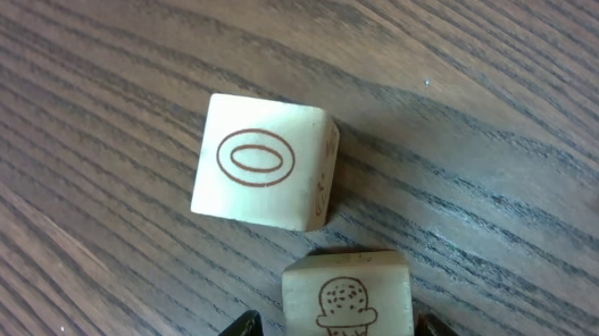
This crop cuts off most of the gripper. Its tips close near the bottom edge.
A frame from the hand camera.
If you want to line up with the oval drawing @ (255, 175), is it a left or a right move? left
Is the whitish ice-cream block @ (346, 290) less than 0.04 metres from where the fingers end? yep
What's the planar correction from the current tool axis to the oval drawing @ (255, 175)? left by 0.019 metres, up by 0.039 metres
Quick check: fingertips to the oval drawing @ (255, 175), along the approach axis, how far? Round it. 1 centimetre
